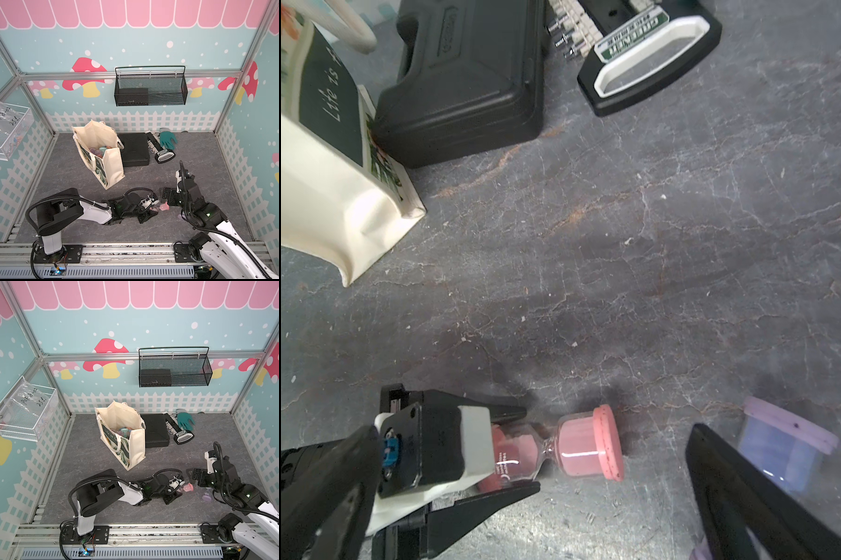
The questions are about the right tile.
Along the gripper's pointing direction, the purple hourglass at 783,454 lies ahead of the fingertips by 50 millimetres.
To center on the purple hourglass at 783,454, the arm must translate right.
